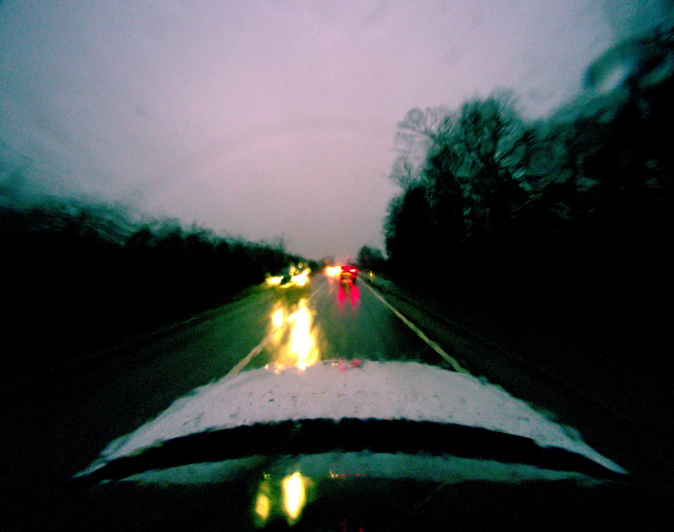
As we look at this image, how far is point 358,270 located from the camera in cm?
2180

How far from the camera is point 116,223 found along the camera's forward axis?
21.8m

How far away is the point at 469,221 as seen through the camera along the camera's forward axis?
19027 mm

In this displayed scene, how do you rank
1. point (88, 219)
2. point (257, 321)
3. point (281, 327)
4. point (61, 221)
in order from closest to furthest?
1. point (281, 327)
2. point (257, 321)
3. point (61, 221)
4. point (88, 219)

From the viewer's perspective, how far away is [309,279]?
52.7ft

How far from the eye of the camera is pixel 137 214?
24.0 m

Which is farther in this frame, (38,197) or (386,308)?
(38,197)

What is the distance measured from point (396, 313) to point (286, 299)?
9.29 metres

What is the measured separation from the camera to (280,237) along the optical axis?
123ft

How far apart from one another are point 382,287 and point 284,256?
2245cm

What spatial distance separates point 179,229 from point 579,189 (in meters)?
32.1

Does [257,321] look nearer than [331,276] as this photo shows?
Yes

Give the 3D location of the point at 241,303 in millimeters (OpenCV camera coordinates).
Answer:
(-4881, 1848, 12267)

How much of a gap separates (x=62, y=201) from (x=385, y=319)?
24.7 metres

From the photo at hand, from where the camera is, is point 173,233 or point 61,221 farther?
point 173,233

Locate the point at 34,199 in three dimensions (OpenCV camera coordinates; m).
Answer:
(-20.00, -4.16, 16.42)

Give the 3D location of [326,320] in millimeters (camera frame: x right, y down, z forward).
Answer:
(-403, 1529, 6945)

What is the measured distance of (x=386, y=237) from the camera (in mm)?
32671

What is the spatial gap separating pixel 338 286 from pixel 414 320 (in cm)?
1478

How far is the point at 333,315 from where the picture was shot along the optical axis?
7.78 m

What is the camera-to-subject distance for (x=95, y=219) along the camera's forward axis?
18.9 meters

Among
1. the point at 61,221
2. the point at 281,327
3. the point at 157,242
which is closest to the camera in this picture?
the point at 281,327

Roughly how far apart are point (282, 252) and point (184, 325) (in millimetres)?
30535
